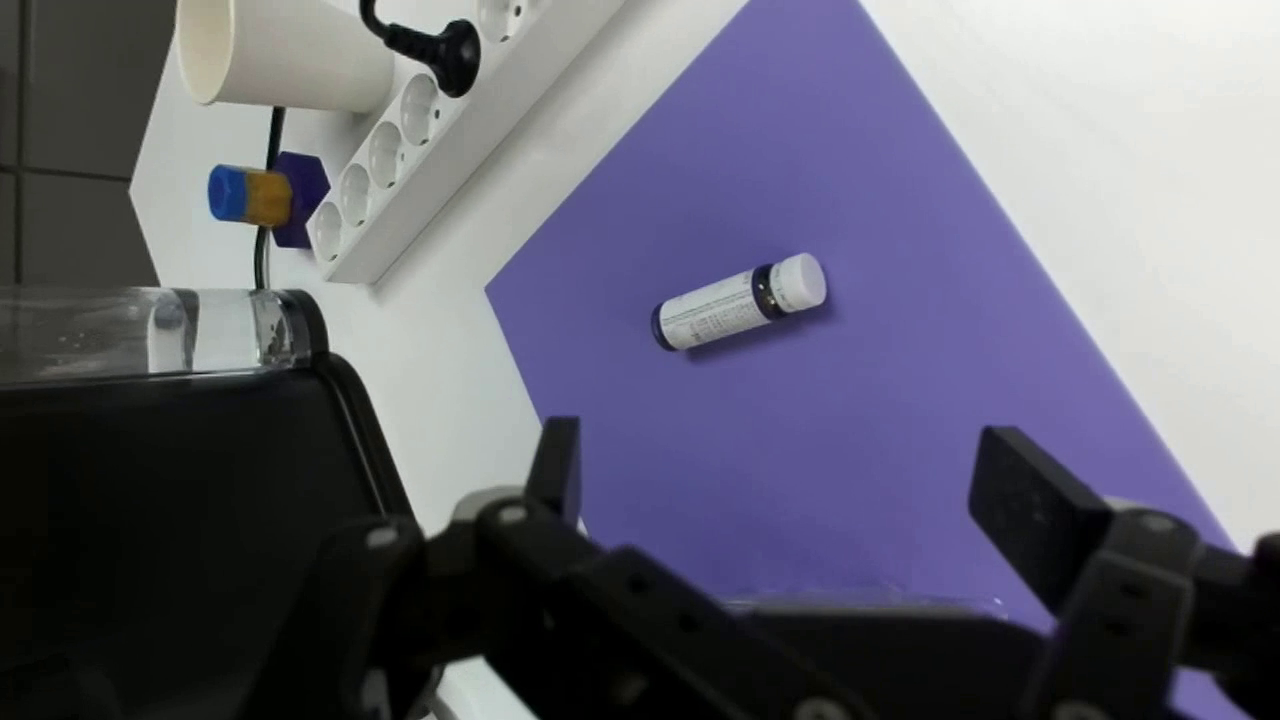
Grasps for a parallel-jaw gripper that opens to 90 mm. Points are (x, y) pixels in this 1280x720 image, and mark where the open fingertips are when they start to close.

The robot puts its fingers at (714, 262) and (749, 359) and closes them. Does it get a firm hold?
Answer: Yes

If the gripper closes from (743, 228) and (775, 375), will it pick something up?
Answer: Yes

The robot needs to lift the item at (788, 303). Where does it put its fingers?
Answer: [[733, 257], [757, 354]]

